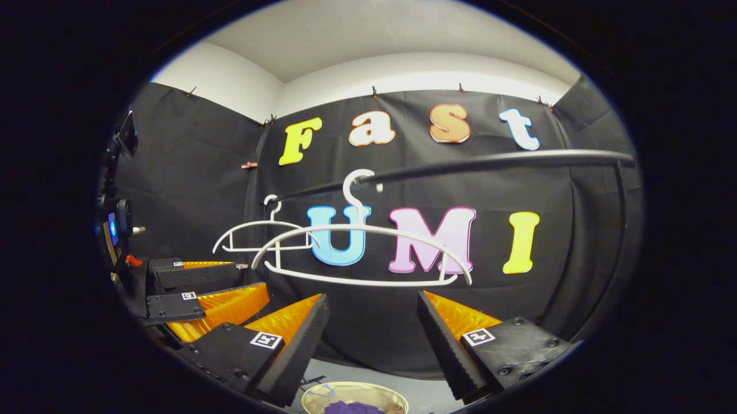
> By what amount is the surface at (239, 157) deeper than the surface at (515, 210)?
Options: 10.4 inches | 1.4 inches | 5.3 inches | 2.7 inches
10.4 inches
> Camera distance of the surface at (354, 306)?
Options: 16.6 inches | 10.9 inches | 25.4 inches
25.4 inches
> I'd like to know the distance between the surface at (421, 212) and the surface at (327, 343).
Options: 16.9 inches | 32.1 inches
32.1 inches
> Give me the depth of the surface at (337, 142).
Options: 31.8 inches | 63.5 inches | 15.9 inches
31.8 inches
